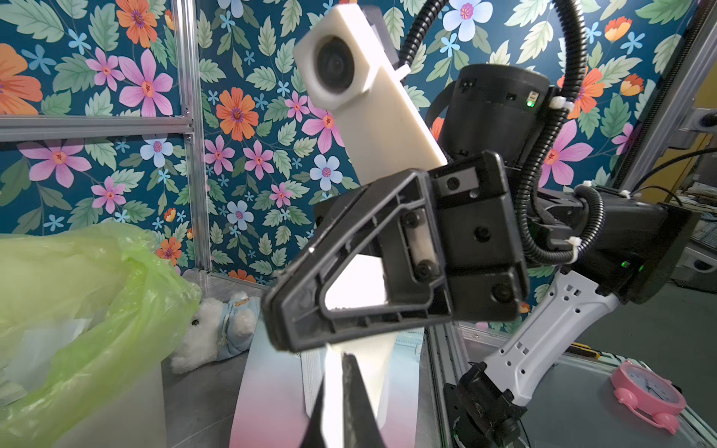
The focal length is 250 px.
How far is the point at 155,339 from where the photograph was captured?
0.715 feet

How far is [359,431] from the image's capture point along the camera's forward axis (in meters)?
0.06

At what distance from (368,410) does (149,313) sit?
239mm

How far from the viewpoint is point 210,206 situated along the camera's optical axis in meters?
0.78

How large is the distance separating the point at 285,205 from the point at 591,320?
2.176 feet

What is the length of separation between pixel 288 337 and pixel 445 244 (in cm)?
8.5

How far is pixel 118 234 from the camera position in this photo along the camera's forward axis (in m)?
0.26

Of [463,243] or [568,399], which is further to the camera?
[568,399]

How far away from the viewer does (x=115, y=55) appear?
0.48m

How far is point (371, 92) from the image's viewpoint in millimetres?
124

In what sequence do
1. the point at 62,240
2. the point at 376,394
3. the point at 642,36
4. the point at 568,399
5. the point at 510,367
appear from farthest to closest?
the point at 568,399 → the point at 642,36 → the point at 510,367 → the point at 62,240 → the point at 376,394

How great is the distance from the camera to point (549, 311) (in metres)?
0.35

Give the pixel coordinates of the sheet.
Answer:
(363, 362)

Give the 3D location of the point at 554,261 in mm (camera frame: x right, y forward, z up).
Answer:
(147, 176, -24)

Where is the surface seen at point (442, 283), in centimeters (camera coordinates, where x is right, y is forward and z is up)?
(4.3, 11.3, -2.4)

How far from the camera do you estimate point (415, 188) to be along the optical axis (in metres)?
0.11

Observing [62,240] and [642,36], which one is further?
[642,36]

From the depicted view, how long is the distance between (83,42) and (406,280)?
2.135 feet
